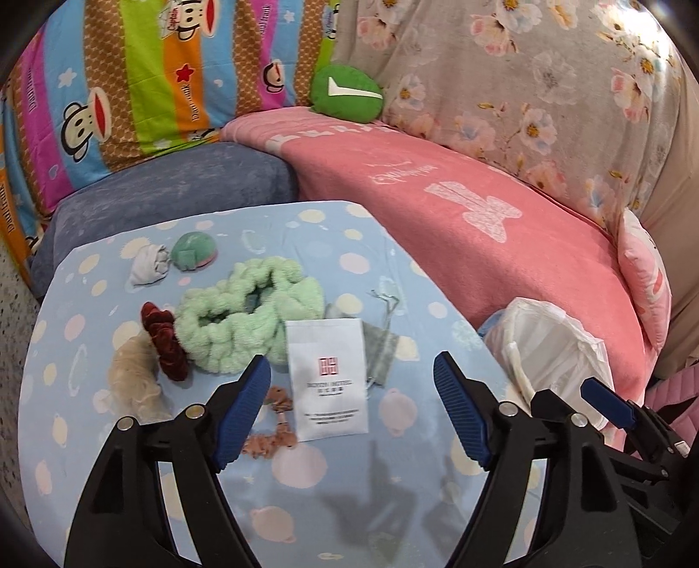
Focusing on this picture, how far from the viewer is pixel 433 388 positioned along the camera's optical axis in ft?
0.887

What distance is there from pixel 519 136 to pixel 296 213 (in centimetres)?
90.3

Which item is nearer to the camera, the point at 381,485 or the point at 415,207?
the point at 381,485

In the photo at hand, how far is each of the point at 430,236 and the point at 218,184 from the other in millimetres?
527

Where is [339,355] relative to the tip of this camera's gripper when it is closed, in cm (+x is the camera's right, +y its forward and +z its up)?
(-0.9, 9.9, -2.8)

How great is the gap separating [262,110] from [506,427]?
120.0 cm

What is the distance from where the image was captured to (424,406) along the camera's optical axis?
253 mm

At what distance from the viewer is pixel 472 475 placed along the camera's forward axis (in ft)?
0.648

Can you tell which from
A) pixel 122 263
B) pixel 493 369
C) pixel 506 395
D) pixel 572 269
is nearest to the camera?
pixel 506 395

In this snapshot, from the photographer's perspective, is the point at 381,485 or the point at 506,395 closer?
the point at 381,485

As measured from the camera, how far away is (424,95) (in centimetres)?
91.8

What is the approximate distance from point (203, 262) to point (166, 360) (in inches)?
6.91

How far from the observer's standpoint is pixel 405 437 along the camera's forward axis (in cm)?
22.7

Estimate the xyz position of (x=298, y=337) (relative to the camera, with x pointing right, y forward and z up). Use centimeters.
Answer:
(-4.4, 22.1, -4.5)

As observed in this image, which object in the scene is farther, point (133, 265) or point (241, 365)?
point (133, 265)

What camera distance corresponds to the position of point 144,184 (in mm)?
543

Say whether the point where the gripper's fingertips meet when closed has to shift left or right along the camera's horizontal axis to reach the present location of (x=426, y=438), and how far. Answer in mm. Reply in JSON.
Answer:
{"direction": "right", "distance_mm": 75}

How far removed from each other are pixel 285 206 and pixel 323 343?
35.7 cm

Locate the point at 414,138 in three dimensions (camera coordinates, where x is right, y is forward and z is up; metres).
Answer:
(0.275, 1.012, 0.621)

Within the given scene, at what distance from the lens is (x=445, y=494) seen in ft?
0.602

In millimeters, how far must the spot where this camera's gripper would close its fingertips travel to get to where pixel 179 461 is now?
94

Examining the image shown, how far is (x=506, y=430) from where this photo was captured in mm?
64

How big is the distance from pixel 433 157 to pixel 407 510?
92.5 centimetres

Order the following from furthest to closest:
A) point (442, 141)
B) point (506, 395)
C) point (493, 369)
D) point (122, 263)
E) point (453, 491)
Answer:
point (442, 141)
point (122, 263)
point (493, 369)
point (506, 395)
point (453, 491)

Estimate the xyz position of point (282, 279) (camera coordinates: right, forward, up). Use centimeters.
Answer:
(-7.2, 27.7, 0.4)

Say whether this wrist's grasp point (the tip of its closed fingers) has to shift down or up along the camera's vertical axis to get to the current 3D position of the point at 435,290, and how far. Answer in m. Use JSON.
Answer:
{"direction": "up", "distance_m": 0.025}

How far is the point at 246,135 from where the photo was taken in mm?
791
